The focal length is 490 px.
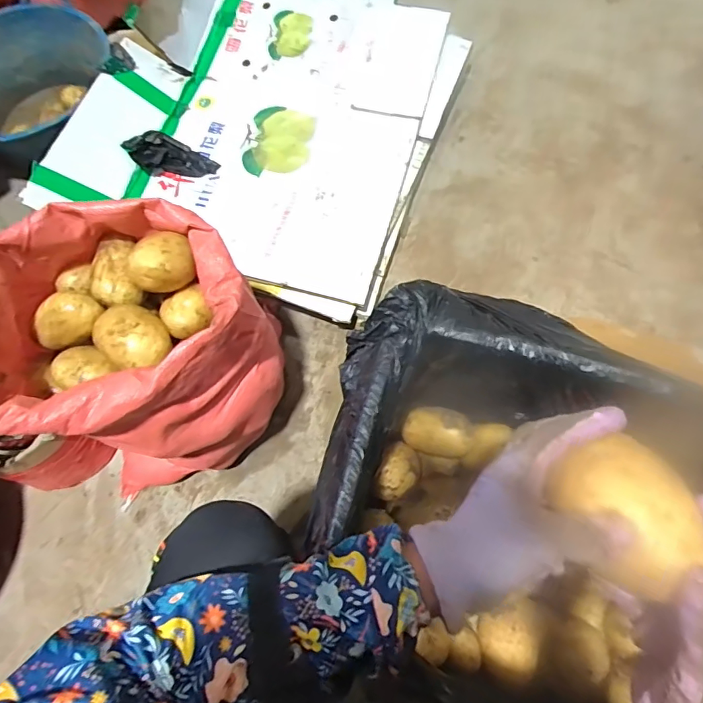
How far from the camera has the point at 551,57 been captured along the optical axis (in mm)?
1154

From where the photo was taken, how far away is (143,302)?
0.639 meters

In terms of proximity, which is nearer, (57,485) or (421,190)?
(57,485)

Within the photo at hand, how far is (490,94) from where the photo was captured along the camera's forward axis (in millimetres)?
1134

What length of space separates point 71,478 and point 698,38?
1.621m

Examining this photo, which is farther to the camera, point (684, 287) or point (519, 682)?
point (684, 287)

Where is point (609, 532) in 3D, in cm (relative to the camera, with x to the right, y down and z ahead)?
(15.1, 10.6, 28.7)

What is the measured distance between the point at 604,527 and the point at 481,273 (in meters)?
0.715

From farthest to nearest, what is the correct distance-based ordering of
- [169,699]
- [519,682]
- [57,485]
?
[57,485] → [519,682] → [169,699]

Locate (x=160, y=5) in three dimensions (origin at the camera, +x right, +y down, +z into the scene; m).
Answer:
(-0.374, -0.680, 0.962)

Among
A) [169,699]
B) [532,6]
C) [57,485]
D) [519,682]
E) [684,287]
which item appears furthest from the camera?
[532,6]

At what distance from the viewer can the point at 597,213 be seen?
3.233 feet

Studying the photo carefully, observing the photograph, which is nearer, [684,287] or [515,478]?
[515,478]

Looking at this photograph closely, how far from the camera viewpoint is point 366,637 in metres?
0.290

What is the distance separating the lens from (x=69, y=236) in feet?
1.956

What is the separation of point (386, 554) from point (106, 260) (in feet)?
1.656

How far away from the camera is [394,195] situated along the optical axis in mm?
928

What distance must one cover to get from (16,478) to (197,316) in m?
0.416

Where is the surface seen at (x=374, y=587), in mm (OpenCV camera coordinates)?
(14, 142, 293)

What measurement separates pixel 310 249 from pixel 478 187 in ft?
1.322

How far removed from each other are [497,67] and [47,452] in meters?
1.231

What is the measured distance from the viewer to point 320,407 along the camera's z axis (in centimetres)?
86.7

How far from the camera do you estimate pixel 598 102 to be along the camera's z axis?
1088 millimetres
